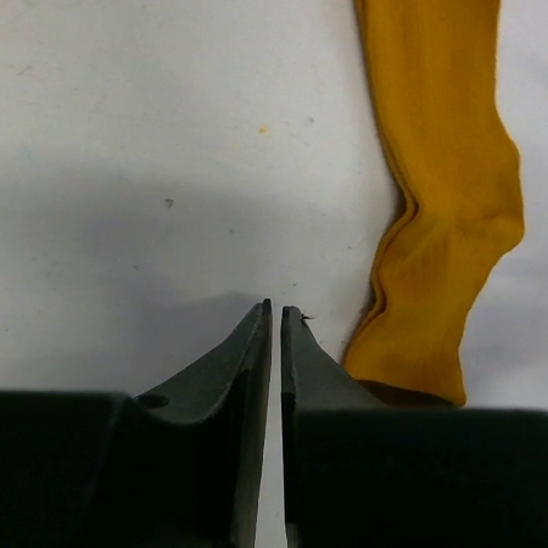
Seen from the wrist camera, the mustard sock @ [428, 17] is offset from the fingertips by 6cm to the right.
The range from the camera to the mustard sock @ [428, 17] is 21cm.
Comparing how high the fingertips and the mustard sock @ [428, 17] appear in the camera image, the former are lower.
